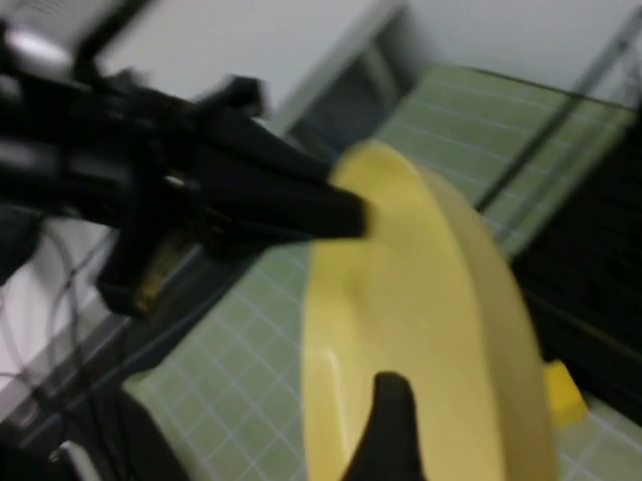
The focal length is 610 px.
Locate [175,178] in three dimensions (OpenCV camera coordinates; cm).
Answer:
(-6.2, -3.2, 26.3)

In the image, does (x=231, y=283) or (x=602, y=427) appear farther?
(x=231, y=283)

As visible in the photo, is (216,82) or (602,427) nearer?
(602,427)

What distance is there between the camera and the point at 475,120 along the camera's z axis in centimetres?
73.7

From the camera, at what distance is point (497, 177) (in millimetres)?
677

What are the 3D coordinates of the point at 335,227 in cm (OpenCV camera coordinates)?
(0.7, -1.1, 25.3)

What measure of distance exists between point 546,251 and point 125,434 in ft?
1.713

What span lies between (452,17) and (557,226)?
1.159ft

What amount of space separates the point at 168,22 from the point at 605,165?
0.859m

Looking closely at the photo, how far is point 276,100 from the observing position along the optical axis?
33.15 inches

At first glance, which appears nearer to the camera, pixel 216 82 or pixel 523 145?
pixel 523 145

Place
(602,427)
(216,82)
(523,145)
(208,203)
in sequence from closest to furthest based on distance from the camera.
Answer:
1. (208,203)
2. (602,427)
3. (523,145)
4. (216,82)

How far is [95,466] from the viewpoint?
62.8 cm

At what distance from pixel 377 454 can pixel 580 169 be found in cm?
61.2

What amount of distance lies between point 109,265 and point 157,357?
22.00 inches

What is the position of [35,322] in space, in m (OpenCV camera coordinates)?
(-0.361, 0.087, 0.782)

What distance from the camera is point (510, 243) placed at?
621mm

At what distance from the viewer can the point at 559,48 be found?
0.698 m

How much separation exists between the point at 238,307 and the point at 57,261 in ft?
0.861

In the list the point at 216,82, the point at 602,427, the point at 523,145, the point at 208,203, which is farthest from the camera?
the point at 216,82

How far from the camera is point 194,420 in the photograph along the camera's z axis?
2.291 feet

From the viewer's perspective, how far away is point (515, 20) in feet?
2.334

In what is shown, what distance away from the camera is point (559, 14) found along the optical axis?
0.655 metres
